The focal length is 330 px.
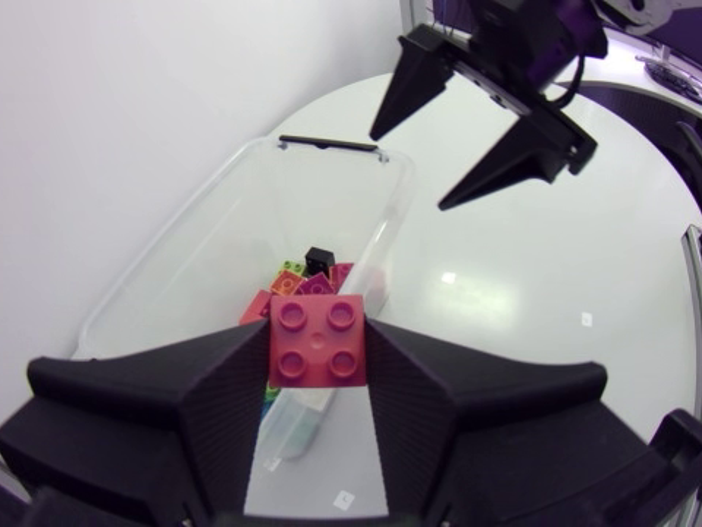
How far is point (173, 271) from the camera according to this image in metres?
0.274

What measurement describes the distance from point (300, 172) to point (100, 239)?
0.363 meters

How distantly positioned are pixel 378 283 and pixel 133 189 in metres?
0.429

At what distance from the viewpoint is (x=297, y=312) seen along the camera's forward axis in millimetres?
99

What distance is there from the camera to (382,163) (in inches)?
11.33

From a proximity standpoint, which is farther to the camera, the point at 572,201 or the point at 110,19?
the point at 572,201

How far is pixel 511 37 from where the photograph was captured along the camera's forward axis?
0.455ft

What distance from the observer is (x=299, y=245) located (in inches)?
16.69

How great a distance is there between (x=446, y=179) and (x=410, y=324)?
0.265 meters

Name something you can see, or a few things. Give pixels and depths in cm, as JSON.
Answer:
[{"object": "red brick", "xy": [318, 340], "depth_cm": 9.6}]

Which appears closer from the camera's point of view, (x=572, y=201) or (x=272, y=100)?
(x=572, y=201)

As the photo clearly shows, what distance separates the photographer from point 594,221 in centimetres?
41.9

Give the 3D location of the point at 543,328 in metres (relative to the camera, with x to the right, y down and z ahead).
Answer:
(0.228, 0.080, 0.341)

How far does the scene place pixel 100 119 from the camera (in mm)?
356

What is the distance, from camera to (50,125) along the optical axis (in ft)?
0.933

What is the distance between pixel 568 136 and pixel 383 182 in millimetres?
178

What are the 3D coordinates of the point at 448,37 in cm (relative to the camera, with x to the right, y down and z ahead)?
(7.4, -15.8, 19.0)

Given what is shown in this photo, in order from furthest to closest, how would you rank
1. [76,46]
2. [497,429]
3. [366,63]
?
1. [366,63]
2. [76,46]
3. [497,429]
